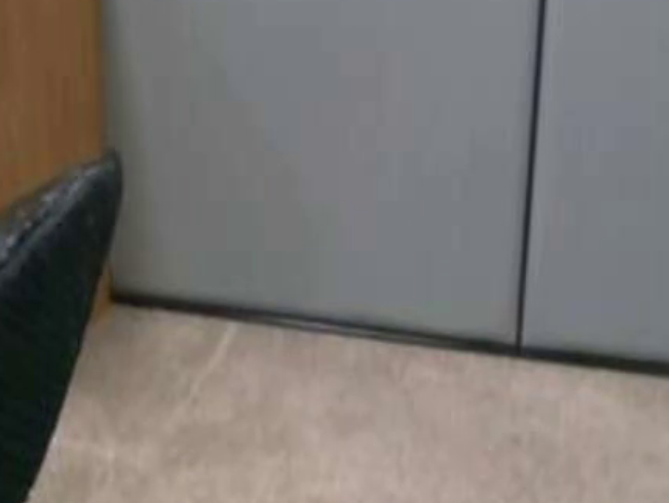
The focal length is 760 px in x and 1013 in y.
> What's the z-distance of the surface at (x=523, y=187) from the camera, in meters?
Depth: 0.899 meters.
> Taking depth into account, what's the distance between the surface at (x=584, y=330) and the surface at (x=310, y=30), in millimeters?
Around 438 millimeters, point to point.
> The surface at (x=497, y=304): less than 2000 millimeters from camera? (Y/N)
Y.
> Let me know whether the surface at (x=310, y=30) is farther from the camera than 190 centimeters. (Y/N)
N.
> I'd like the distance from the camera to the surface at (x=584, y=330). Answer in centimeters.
Its depth is about 93.1 centimeters.
